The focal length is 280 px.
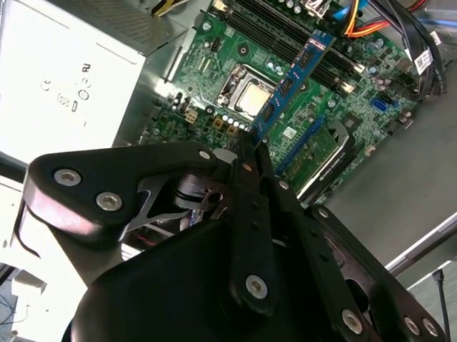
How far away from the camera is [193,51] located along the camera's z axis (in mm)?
294

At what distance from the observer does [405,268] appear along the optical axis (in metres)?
0.223

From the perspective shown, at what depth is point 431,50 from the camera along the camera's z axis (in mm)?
224

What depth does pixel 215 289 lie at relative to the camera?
68 millimetres

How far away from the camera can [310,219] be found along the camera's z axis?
10.4 centimetres

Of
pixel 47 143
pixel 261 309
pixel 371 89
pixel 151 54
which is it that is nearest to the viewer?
pixel 261 309

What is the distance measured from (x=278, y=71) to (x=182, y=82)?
4.13 inches

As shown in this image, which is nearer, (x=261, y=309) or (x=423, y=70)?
(x=261, y=309)

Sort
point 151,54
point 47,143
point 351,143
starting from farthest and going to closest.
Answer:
point 351,143
point 47,143
point 151,54

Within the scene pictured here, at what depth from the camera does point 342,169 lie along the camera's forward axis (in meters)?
0.349

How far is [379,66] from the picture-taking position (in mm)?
292

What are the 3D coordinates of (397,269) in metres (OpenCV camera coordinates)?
(0.137, 0.082, 0.226)

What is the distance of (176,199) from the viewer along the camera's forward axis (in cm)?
11.3

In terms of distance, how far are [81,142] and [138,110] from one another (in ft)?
0.189

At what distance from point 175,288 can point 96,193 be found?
0.032 meters

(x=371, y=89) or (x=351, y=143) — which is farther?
(x=371, y=89)

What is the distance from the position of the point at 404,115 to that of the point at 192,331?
1.101 feet

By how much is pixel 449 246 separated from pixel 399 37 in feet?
0.671

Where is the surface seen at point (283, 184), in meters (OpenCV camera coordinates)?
(0.026, 0.007, 0.131)

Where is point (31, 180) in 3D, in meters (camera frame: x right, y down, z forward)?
(-0.048, 0.003, 0.069)

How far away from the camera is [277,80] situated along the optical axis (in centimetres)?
30.5

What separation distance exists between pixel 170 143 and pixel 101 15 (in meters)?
0.126

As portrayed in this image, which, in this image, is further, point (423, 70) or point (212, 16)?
point (212, 16)
